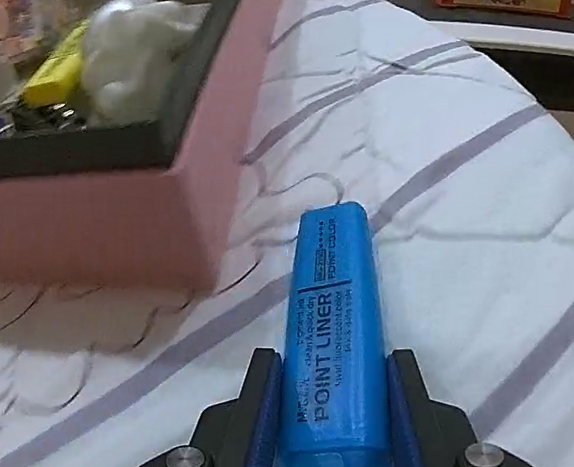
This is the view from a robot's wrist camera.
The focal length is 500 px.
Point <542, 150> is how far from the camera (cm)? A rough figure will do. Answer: 17
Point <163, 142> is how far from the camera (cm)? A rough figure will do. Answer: 11
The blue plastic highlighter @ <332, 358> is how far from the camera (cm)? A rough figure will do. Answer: 11
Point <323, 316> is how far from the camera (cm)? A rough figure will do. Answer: 12
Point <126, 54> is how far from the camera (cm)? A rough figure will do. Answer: 17
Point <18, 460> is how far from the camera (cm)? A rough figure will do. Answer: 11
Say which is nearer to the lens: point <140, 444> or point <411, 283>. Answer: point <140, 444>
